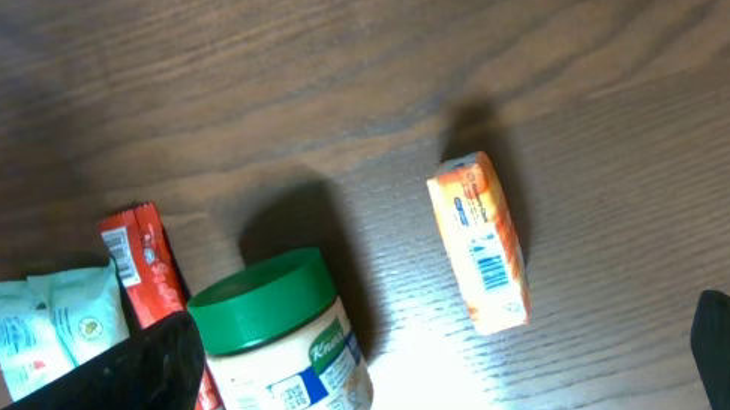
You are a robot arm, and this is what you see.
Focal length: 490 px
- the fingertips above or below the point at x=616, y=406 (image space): above
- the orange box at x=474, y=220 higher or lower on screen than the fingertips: higher
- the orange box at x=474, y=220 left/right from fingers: right by 0.016 m
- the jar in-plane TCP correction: left by 0.065 m / down by 0.090 m
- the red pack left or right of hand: left
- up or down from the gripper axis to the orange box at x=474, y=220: down
